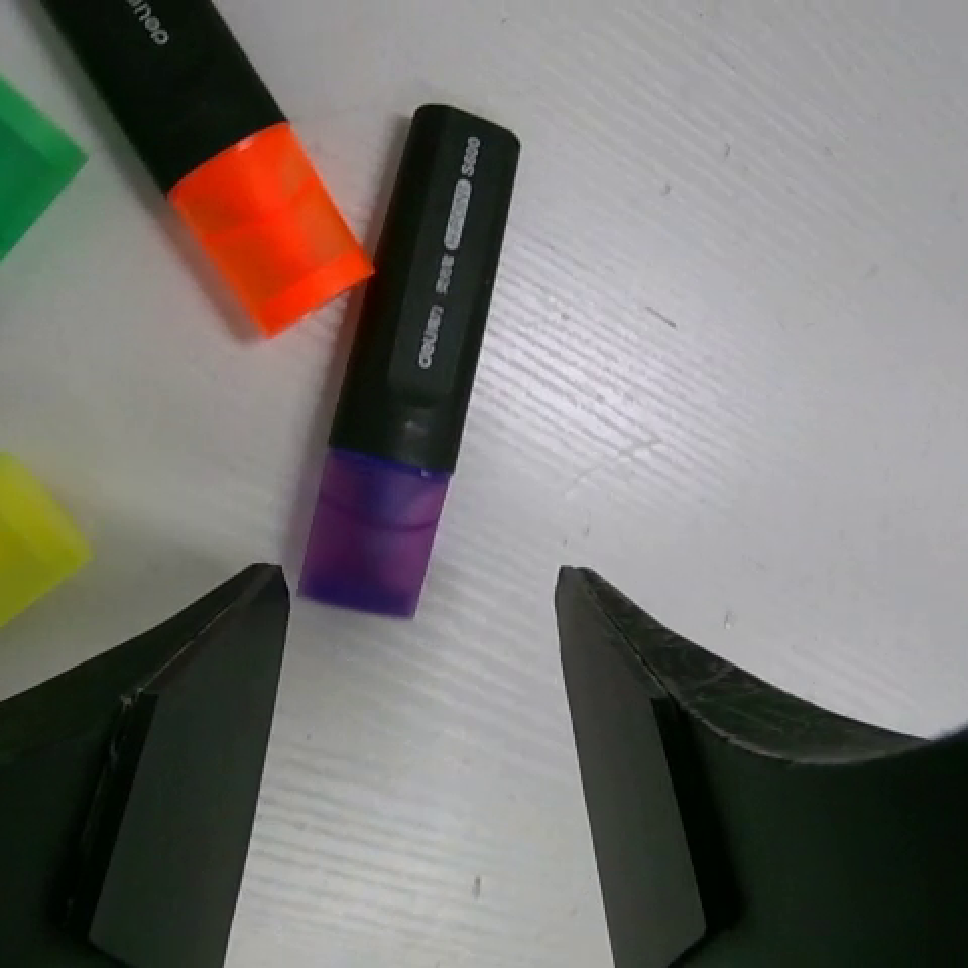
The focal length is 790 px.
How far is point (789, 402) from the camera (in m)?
0.21
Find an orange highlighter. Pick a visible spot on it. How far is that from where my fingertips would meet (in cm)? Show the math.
Where the fingertips would meet: at (418, 581), depth ~ 14.9 cm
Orange highlighter: at (168, 65), depth ~ 13.9 cm
Forward = object depth - fingertip depth = 13.9 - 14.9 = -1.0 cm
Right of the fingertips ~ -4.4 cm
Down from the fingertips ~ -9.3 cm
Straight-line distance = sqrt(forward**2 + right**2 + down**2) = sqrt((-1.0)**2 + (-4.4)**2 + (-9.3)**2) = 10.3 cm
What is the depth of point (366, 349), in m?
0.16
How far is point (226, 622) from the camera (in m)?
0.11
